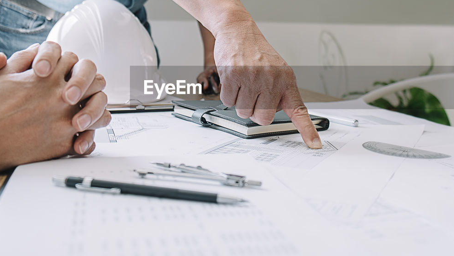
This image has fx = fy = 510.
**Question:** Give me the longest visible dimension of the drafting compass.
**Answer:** 11.3 cm

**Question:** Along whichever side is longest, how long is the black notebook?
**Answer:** 20.4 cm

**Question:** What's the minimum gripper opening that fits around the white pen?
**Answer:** 1.0 cm

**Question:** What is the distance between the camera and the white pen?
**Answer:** 74.3 cm

